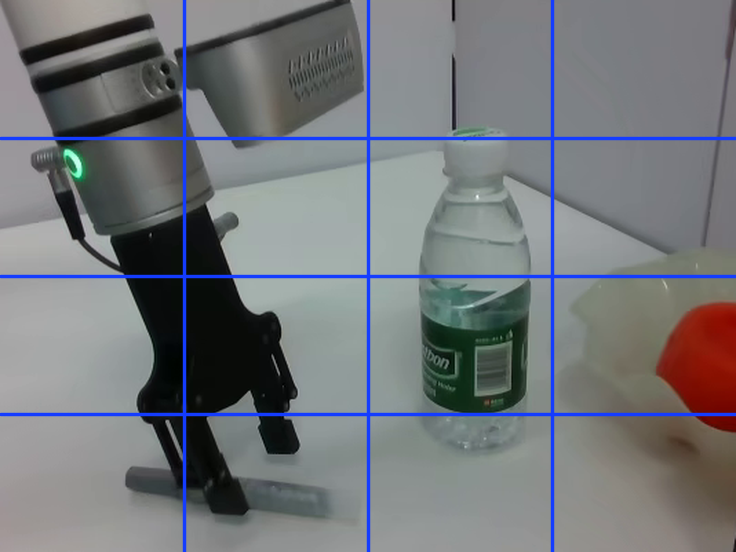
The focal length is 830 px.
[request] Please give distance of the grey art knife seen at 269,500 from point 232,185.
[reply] 55.7 cm
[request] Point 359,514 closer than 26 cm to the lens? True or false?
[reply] false
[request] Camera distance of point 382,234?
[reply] 78.1 cm
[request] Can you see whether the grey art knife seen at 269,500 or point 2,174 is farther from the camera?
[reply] point 2,174
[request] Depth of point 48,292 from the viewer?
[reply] 69.7 cm
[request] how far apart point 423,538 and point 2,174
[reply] 62.2 cm
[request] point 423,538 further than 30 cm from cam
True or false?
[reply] true
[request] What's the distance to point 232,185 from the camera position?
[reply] 93.6 cm
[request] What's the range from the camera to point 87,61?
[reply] 33.4 cm
